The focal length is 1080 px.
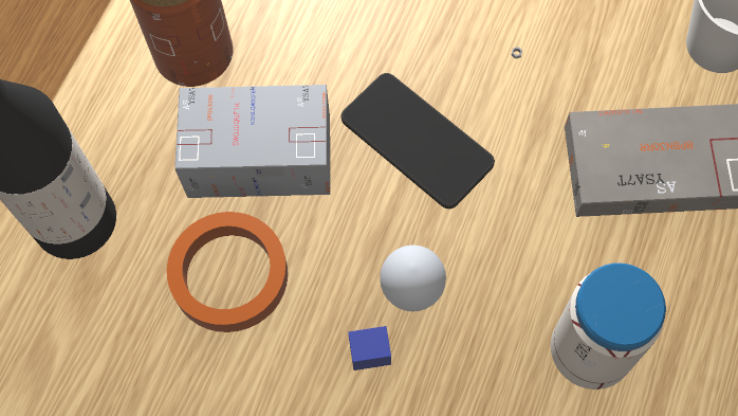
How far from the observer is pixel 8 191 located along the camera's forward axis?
0.826 metres

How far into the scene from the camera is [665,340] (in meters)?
0.934

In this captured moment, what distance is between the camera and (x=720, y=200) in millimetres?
957

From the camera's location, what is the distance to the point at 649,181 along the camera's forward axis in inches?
37.59

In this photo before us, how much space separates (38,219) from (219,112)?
17.9 cm

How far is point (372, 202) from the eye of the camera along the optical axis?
3.236 feet

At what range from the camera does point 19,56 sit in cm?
176.5

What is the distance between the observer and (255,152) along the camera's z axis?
0.934 m

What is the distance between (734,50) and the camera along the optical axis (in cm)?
97.5

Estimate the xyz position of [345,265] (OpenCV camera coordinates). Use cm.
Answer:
(-2.1, 5.1, 96.4)

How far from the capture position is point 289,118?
946mm

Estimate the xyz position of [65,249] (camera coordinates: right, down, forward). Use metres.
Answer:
(-0.265, 0.036, 0.947)

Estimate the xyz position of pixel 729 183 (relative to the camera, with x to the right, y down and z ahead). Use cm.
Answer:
(31.9, -2.1, 95.3)
